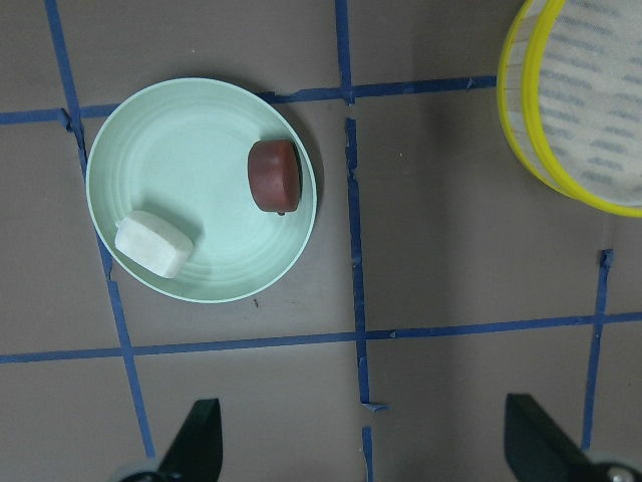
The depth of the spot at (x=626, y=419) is 507mm.
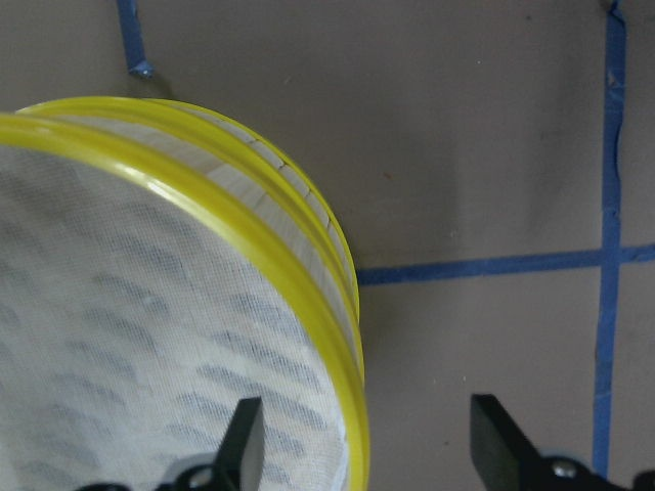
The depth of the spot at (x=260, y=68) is 244mm.
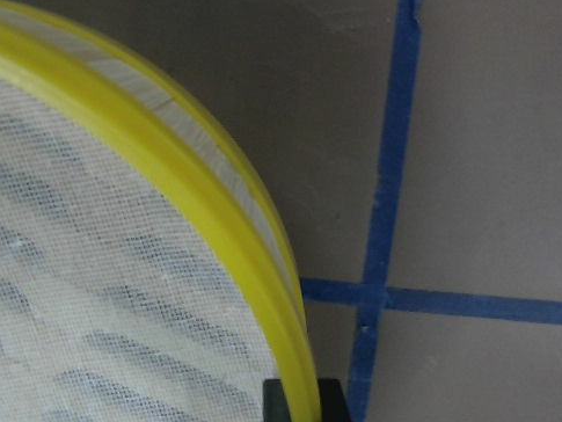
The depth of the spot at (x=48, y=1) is 194mm.
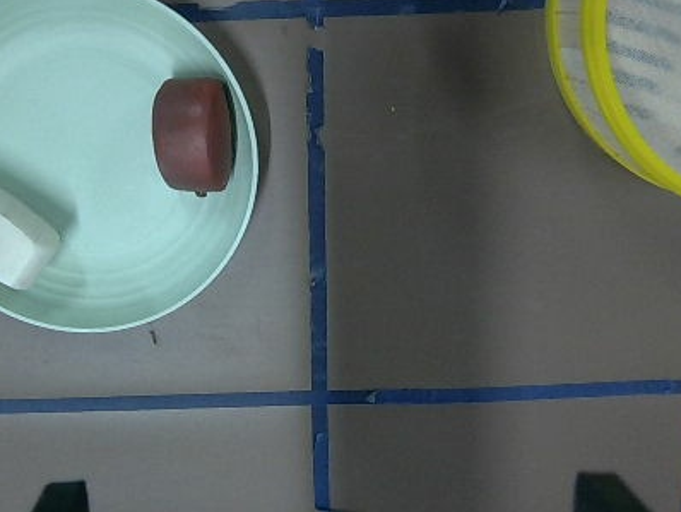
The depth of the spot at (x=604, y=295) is 499mm.
